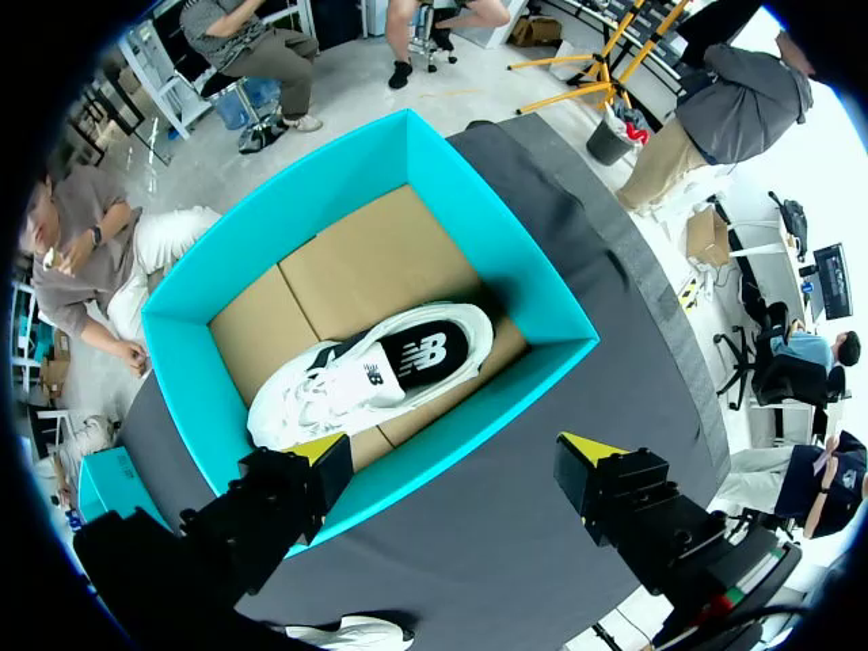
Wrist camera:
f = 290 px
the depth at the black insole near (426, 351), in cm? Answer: 29.1 centimeters.
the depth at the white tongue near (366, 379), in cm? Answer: 23.1 centimeters.
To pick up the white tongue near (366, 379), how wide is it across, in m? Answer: 0.043 meters.
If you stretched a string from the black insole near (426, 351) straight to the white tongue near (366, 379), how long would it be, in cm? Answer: 7.8 centimeters.
